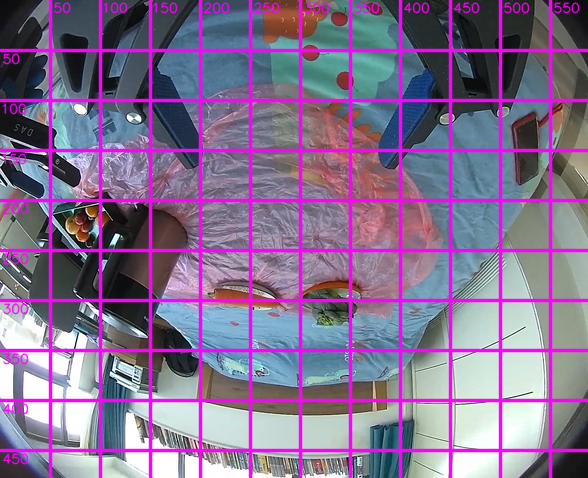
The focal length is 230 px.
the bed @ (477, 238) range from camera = 412 mm.
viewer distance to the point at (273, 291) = 604 mm.
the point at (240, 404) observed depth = 1390 mm.
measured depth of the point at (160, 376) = 1534 mm.
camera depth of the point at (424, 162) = 285 mm.
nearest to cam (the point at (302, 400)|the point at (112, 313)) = The point at (112, 313).
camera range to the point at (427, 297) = 635 mm.
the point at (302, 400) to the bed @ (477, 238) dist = 1696 mm.
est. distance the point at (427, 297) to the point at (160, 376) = 2262 mm.
